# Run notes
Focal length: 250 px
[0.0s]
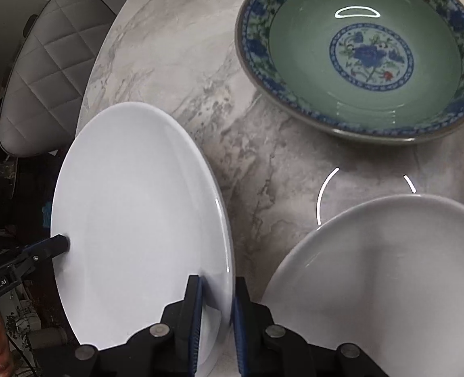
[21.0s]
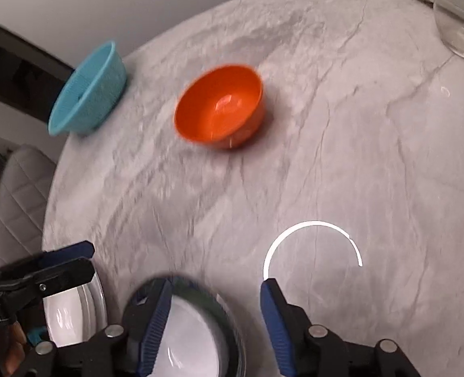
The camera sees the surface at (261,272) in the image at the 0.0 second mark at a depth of 0.161 metres.
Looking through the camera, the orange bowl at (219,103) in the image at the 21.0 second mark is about 0.301 metres away.
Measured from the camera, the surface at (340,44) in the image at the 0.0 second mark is 0.137 metres away.
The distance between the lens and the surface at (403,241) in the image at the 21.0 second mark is 0.170 metres.
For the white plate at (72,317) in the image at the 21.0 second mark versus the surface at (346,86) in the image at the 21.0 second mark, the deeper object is the white plate at (72,317) in the image at the 21.0 second mark.
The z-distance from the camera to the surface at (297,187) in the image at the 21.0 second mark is 0.234 metres.
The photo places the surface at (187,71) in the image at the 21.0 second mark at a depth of 0.389 metres.
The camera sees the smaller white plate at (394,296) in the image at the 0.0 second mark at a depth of 0.113 metres.
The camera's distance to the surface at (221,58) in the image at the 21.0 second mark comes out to 0.358 metres.
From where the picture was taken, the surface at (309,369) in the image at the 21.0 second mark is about 0.059 metres away.
